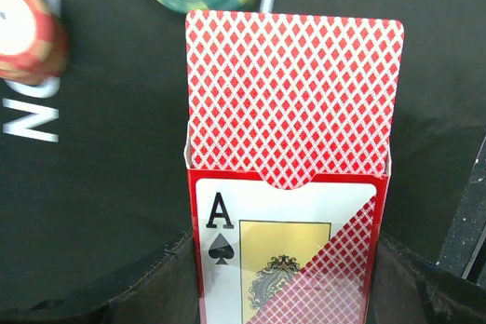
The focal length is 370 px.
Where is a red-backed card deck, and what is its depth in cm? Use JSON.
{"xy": [293, 91], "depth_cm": 10.9}
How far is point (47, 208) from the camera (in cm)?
19.8
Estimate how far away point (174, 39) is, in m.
0.17
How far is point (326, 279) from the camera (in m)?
0.13
